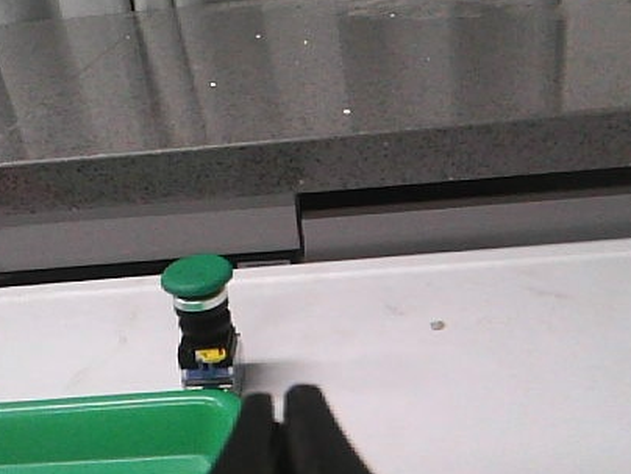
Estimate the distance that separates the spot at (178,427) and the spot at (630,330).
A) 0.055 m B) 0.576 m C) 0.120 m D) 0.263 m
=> D
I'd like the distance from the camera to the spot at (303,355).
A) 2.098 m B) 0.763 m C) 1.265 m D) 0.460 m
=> D
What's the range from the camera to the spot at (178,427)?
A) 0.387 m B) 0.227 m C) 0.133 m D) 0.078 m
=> A
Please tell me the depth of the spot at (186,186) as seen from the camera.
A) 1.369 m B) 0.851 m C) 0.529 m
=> C
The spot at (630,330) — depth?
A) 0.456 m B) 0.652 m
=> A
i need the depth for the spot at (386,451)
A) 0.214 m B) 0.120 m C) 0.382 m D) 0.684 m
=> C
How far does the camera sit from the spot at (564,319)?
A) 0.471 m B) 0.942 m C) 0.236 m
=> A
